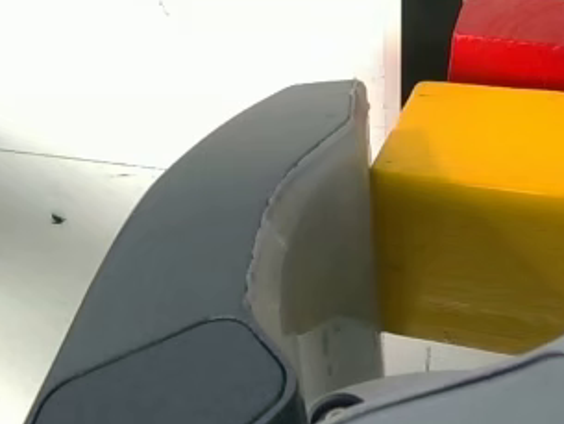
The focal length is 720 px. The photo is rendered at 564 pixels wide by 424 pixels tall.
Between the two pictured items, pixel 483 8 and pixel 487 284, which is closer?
pixel 487 284

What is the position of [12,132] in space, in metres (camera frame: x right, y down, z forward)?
(-0.100, -0.030, 0.281)

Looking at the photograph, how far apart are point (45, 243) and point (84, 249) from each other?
0.018 metres

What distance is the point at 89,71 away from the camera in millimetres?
255

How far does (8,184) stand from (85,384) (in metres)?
0.241

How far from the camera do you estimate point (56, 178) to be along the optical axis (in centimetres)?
28.7

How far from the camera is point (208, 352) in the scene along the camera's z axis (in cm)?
7.5

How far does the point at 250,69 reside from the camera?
0.233 metres

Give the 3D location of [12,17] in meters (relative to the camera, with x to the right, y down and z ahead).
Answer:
(-0.092, -0.067, 0.253)

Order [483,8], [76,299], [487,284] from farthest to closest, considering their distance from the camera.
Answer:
[76,299] → [483,8] → [487,284]

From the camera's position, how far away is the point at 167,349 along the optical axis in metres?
0.076

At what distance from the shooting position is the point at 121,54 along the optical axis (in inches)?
9.71

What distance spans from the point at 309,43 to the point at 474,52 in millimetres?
69

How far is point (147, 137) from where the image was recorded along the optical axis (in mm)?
262

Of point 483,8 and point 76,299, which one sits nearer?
point 483,8

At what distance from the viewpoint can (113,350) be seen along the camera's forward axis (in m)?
0.077

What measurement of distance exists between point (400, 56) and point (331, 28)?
0.074ft

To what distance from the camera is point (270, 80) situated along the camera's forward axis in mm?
233

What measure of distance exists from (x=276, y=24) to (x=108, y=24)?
0.194ft

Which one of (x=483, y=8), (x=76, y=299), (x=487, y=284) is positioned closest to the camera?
(x=487, y=284)

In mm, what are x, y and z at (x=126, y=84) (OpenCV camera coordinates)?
(-53, -44, 252)

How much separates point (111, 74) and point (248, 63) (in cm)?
5.1
